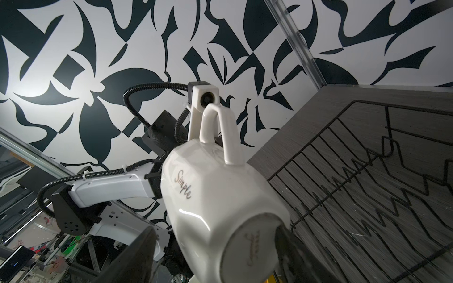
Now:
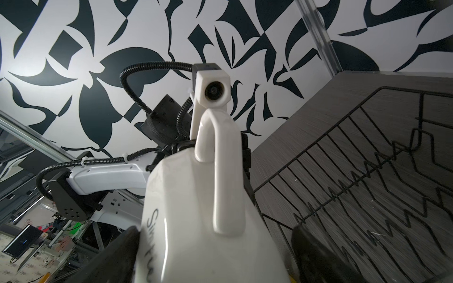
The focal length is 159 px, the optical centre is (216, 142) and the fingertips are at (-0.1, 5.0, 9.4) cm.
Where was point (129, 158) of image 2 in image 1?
[128, 169]
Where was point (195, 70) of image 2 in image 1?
[190, 86]
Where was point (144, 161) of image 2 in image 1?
[142, 171]
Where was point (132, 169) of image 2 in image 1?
[131, 179]
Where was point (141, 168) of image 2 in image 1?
[140, 177]
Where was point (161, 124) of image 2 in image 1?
[161, 135]
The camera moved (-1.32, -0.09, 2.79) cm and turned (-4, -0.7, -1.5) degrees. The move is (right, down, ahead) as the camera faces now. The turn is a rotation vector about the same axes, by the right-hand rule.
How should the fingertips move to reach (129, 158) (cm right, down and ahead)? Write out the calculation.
Same point in image 1: (128, 169)
Lens distortion: small
Without the rotation = (128, 169) rotated by (4, 0.7, 1.5) degrees = (131, 155)
Parallax in y = 155 - 158 = -3 px, too small to triangulate
Depth: about 30.1 cm
Right of the camera: about -16.4 cm
Down from the camera: about 2.8 cm
Offset = (right, down, depth) - fingertips = (-16.4, 2.8, 30.1) - (-0.1, 5.0, 9.4) = (-16.3, -2.2, 20.7) cm
Would the fingertips close on that exact spot? no
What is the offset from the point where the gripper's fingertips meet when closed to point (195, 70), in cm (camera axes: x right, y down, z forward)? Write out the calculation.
Same point in image 1: (190, 86)
Lens distortion: small
Without the rotation = (190, 86) rotated by (4, 0.7, 1.5) degrees = (193, 73)
Parallax in y = 73 - 70 = 3 px, too small to triangulate
Depth: about 17.2 cm
Right of the camera: about -2.3 cm
Down from the camera: about -7.3 cm
Offset = (right, down, depth) - fingertips = (-2.3, -7.3, 17.2) - (-0.1, 5.0, 9.4) = (-2.2, -12.3, 7.8) cm
Would the fingertips close on that exact spot? no
